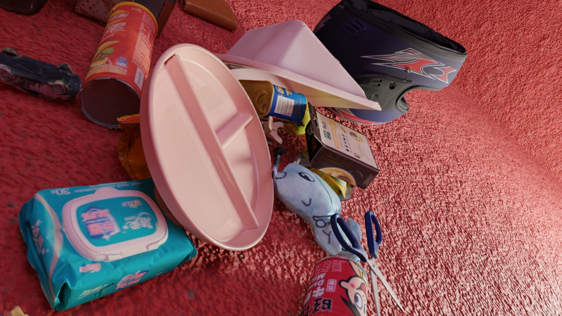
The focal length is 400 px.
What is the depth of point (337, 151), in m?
0.622
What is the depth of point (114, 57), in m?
0.495
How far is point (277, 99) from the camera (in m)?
0.632
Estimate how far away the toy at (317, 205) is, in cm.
56.7
